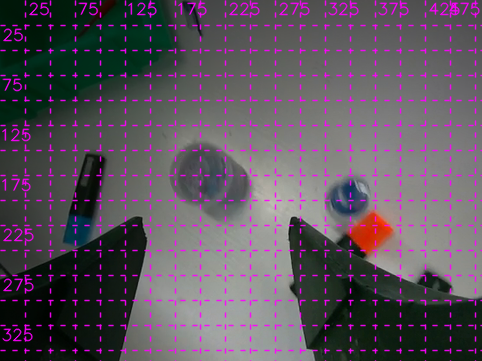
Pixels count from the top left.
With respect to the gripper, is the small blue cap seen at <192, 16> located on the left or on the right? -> Left.
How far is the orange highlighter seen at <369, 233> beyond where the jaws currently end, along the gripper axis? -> 3.0 inches along the approach axis.
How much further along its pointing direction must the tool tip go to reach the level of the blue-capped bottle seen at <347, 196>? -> Looks like 1.7 inches.
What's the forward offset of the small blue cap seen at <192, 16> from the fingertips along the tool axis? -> I'd say 13.0 inches.
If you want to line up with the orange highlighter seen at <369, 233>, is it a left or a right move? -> Right, that's it.
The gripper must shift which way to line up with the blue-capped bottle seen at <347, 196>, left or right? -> Easy: right.
